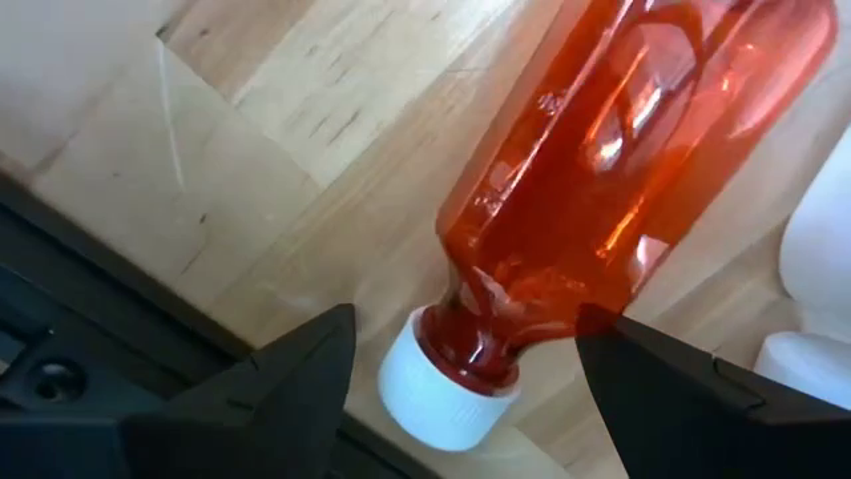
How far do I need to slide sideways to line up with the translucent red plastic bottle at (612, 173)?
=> 2.6 centimeters to the right
